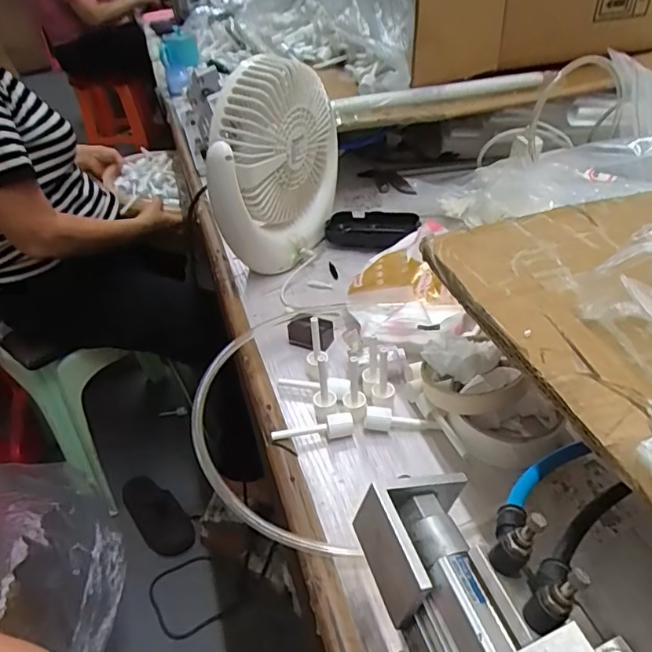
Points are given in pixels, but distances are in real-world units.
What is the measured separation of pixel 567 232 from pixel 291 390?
9.87 inches

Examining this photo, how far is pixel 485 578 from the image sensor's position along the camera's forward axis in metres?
0.240

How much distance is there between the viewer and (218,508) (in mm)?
1085

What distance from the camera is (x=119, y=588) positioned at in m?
0.704

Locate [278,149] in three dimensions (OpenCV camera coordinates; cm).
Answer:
(-4.8, -17.7, 53.2)

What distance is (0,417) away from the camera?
47.87 inches

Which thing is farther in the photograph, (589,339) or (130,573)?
(130,573)

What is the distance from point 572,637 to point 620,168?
21.37 inches

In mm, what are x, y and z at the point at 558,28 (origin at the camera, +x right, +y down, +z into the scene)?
(331, -423, 757)

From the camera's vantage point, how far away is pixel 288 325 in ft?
1.662

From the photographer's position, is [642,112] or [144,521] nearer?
[642,112]

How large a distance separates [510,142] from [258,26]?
64.8 cm

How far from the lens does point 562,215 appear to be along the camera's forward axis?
15.50 inches

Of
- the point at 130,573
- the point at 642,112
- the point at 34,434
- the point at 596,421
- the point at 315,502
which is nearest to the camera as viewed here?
the point at 596,421

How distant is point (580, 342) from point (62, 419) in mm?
1029

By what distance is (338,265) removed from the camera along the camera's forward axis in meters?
0.618

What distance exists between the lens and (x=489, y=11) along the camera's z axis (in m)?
0.709

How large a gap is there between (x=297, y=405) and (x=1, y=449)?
85.8 centimetres

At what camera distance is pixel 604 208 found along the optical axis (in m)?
0.399

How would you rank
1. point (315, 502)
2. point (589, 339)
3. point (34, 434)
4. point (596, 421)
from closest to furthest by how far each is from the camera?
1. point (596, 421)
2. point (589, 339)
3. point (315, 502)
4. point (34, 434)

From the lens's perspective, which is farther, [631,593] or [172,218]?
[172,218]

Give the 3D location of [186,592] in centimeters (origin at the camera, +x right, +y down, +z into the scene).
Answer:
(-27.7, 52.9, 105.5)

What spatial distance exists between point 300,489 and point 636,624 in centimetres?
21.2
